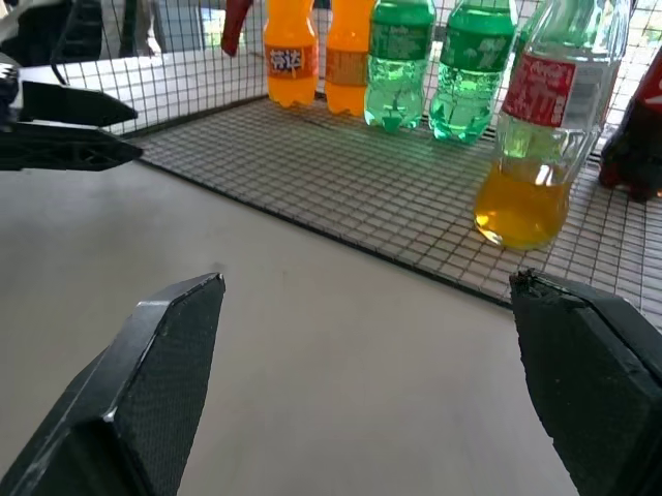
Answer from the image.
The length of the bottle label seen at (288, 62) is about 2.3 inches.
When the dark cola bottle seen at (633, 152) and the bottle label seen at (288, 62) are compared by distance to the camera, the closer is the dark cola bottle.
